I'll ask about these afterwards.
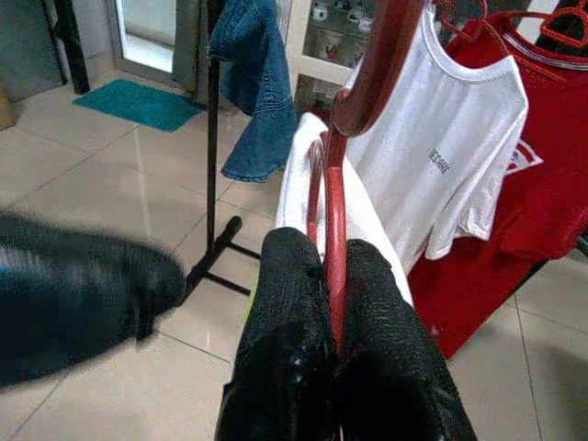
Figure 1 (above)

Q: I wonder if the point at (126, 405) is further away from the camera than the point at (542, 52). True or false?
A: true
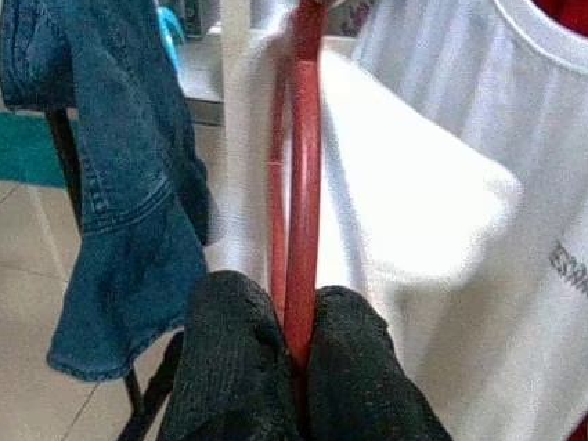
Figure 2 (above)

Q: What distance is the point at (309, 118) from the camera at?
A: That's 9.4 cm.
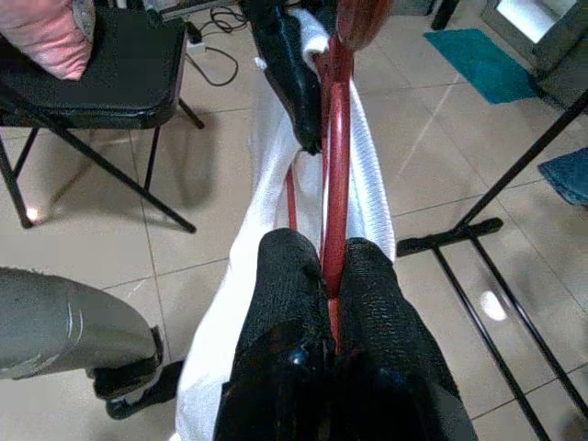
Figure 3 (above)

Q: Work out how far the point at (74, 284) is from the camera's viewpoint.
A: 37.7 cm.
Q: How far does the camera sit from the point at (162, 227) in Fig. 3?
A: I'd say 101.5 cm.
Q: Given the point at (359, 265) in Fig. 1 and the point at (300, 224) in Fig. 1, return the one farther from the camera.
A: The point at (300, 224) in Fig. 1 is the more distant one.
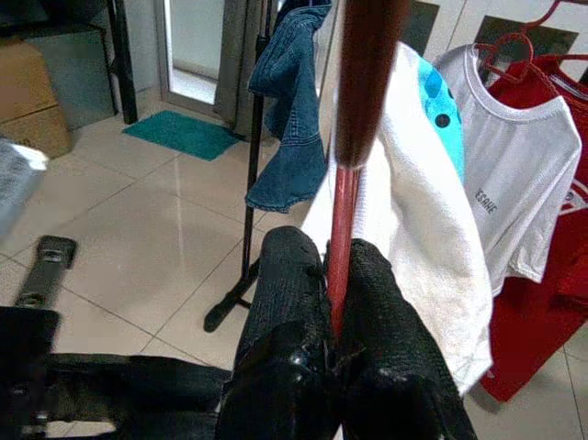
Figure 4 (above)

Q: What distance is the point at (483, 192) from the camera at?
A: Looks like 60.8 cm.
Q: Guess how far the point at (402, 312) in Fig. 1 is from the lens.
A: Looks like 6.5 cm.
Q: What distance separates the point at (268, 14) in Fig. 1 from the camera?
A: That's 56.7 cm.
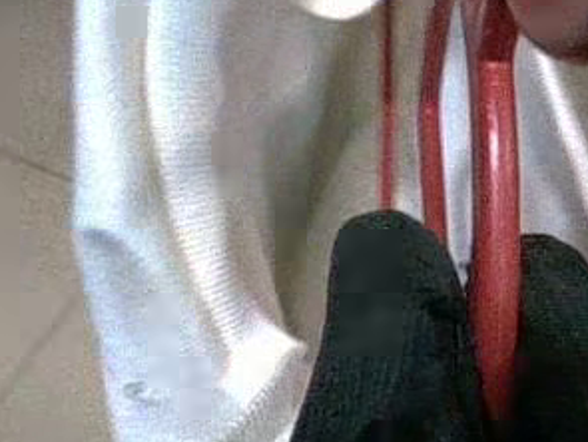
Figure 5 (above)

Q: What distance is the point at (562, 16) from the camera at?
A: That's 6.0 cm.
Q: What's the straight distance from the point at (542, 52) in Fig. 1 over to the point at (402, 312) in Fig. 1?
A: Somewhere around 64.5 cm.
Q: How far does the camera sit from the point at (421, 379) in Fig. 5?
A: 6.2 cm or so.
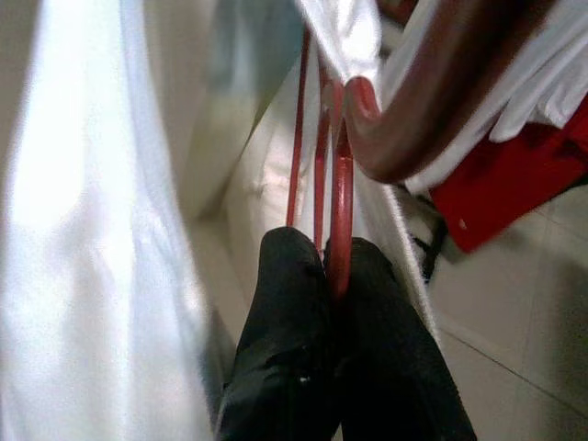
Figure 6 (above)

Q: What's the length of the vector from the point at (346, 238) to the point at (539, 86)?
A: Somewhere around 60.2 cm.
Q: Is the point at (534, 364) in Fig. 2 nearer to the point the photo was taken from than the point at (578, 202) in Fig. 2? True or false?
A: false
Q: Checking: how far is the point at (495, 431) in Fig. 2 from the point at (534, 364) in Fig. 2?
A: The distance is about 7.9 cm.
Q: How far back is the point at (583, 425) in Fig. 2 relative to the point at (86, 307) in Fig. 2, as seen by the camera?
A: Around 8.7 cm, I think.
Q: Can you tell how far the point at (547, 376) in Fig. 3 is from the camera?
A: Approximately 90.2 cm.
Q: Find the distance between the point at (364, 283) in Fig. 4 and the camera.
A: 7.1 cm, roughly.
